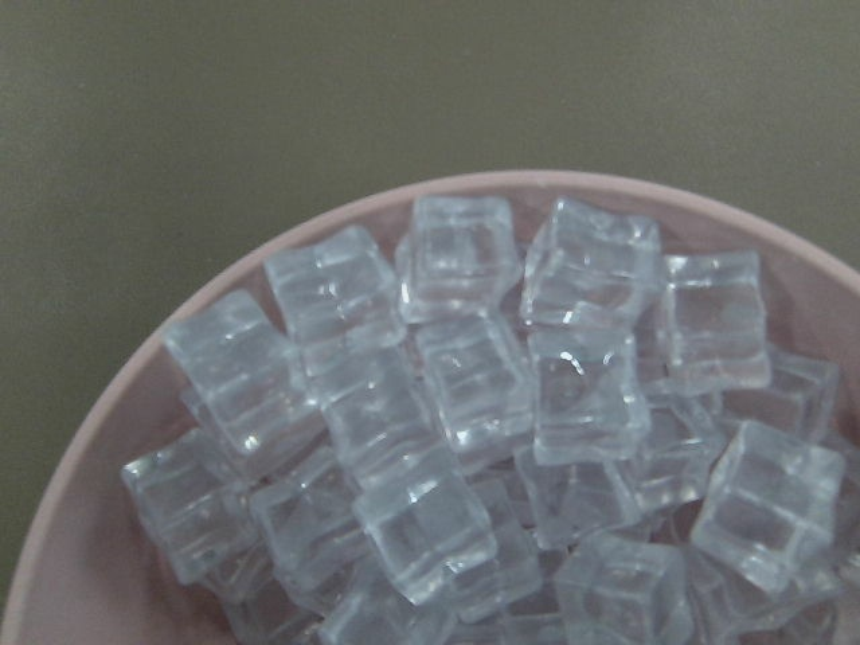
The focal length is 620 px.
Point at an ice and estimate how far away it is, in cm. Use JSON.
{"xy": [464, 269], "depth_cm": 13.6}
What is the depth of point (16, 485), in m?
0.227
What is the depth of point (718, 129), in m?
0.233
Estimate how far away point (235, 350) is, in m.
0.135
